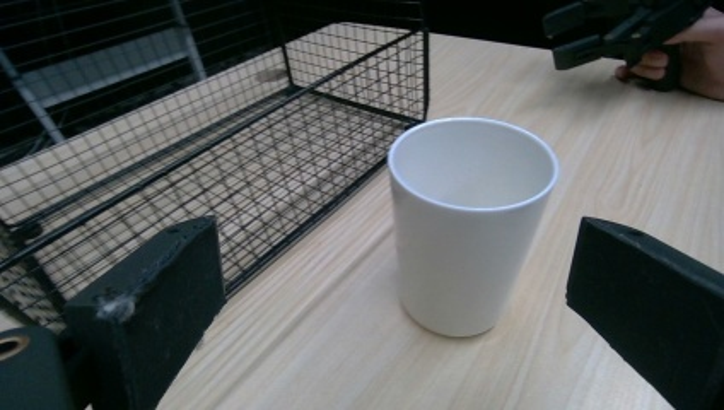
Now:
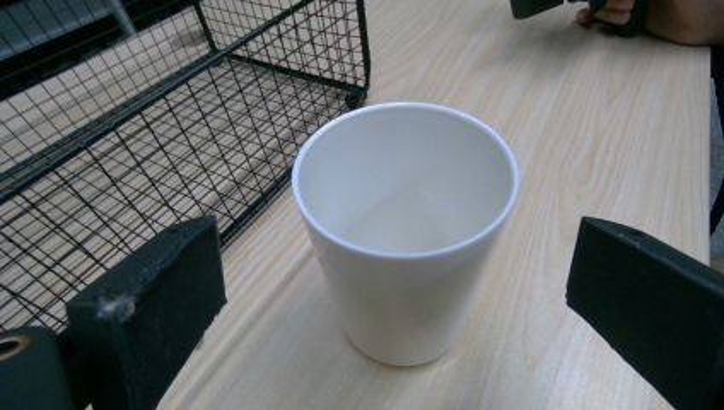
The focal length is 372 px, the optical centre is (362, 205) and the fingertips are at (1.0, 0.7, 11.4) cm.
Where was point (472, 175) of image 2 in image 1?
[519, 176]
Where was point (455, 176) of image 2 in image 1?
[504, 179]
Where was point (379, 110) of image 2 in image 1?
[450, 122]
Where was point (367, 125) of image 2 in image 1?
[438, 134]
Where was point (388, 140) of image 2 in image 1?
[452, 148]
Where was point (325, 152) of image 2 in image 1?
[400, 156]
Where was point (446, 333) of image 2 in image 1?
[490, 313]
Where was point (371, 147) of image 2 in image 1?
[437, 153]
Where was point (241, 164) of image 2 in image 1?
[306, 181]
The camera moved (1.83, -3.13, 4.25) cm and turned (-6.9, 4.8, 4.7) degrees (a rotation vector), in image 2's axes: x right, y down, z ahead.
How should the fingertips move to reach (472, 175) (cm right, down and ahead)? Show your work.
In image 1: (519, 176)
Lens distortion: small
Without the rotation = (519, 176) rotated by (6.9, -4.8, -4.7) degrees = (481, 120)
Parallax in y = 120 − 175 = -55 px
Pixels from centre = 120 − 205 = -85 px
Depth = (focal length × move down − pixels from centre × move ahead) ÷ parallax = (372 × (-3.13) − (-85) × 4.25) ÷ (-55) = (-1164.36 − (-361.25)) ÷ (-55) = -803.11 ÷ (-55) = 14.6 cm
Right of the camera = (x − centre x) × depth ÷ focal length = (472 − 362) × 14.6 ÷ 372 = 4.3 cm
Down from the camera = (y − centre y) × depth ÷ focal length = (175 − 205) × 14.6 ÷ 372 = -1.2 cm
From the fingertips = (right, down, depth) − fingertips = (4.3, -1.2, 14.6) − (1.0, 0.7, 11.4) = (3.3, -1.9, 3.2) cm
Is that point where the fingertips would close? no
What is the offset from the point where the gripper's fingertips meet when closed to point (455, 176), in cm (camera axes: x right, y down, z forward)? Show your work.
In image 1: (504, 179)
Lens distortion: small
Without the rotation = (504, 179) rotated by (6.9, -4.8, -4.7) degrees = (467, 125)
Parallax in y = 125 − 176 = -51 px
Pixels from centre = 125 − 205 = -80 px
Depth = (focal length × move down − pixels from centre × move ahead) ÷ parallax = (372 × (-3.13) − (-80) × 4.25) ÷ (-51) = (-1164.36 − (-340)) ÷ (-51) = -824.36 ÷ (-51) = 16.2 cm
Right of the camera = (x − centre x) × depth ÷ focal length = (455 − 362) × 16.2 ÷ 372 = 4.0 cm
Down from the camera = (y − centre y) × depth ÷ focal length = (176 − 205) × 16.2 ÷ 372 = -1.3 cm
From the fingertips = (right, down, depth) − fingertips = (4.0, -1.3, 16.2) − (1.0, 0.7, 11.4) = (3.0, -2.0, 4.8) cm
Is that point where the fingertips would close? no
